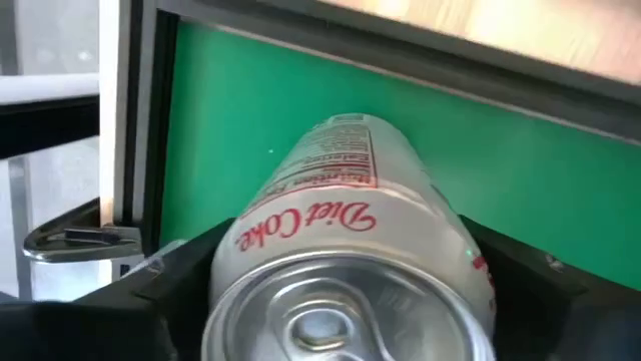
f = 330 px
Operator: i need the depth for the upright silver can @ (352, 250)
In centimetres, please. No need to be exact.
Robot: 6
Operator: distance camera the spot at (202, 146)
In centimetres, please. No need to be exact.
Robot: 18
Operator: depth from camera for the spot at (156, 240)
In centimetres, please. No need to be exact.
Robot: 20
